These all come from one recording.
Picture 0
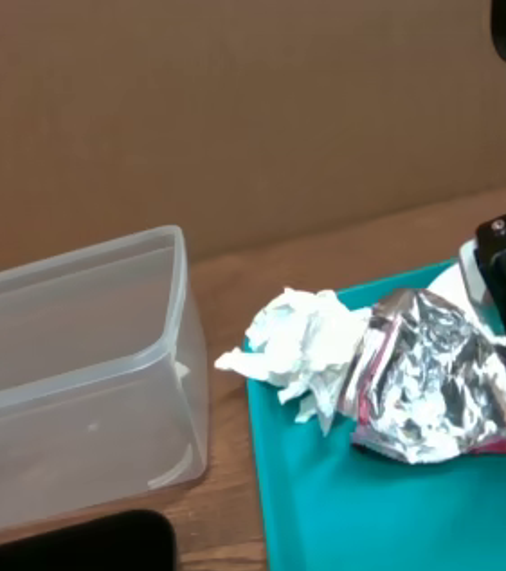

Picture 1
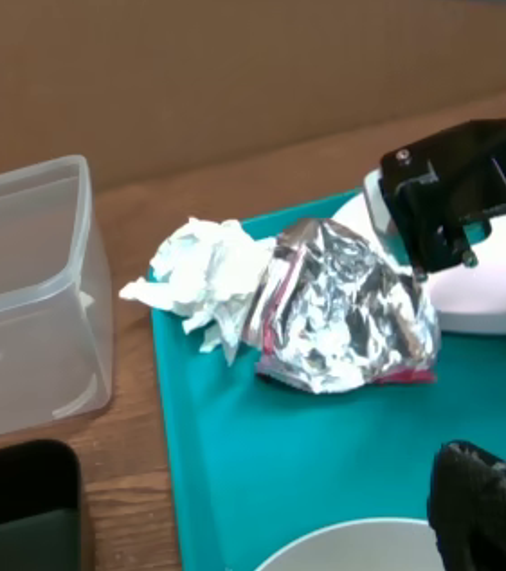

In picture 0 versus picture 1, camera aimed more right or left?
left
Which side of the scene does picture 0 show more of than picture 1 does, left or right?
left
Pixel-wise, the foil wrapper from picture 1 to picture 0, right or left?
right
